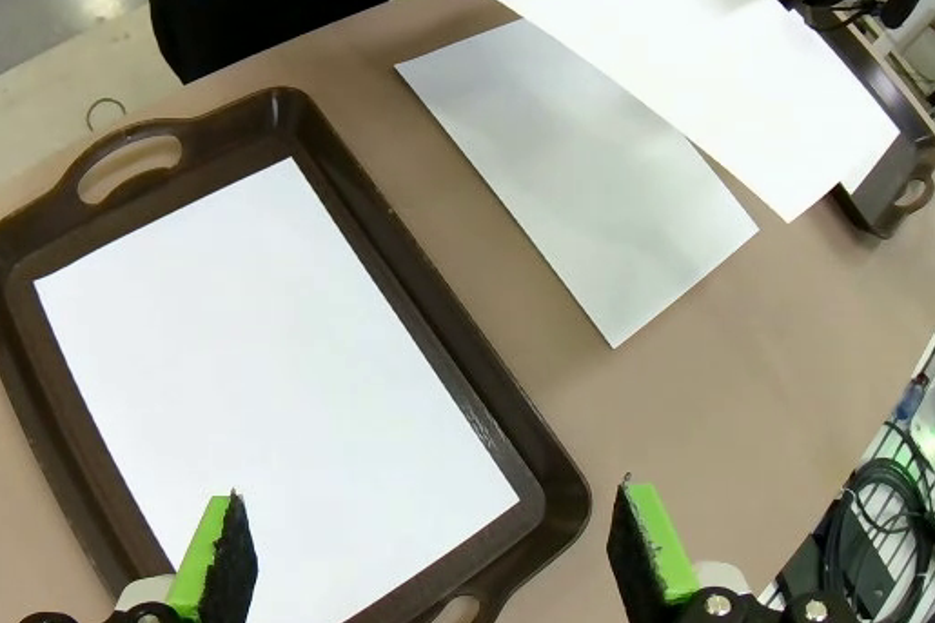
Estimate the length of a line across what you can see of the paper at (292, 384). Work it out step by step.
Actual span ≈ 21.1 cm
Edges: (131, 490), (396, 317)
Span in pixels = √((396 - 131)² + (490 - 317)²) = 316 px
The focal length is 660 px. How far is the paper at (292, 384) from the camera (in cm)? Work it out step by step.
Depth = focal length × actual span / span in pixels = 660 × 21.1 / 316 = 44.1 cm
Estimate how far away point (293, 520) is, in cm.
39.0
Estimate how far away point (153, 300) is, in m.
0.423
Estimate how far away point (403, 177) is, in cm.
49.8
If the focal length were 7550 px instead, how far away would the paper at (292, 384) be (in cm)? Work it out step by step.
Depth = focal length × actual span / span in pixels = 7550 × 21.1 / 316 = 504.1 cm
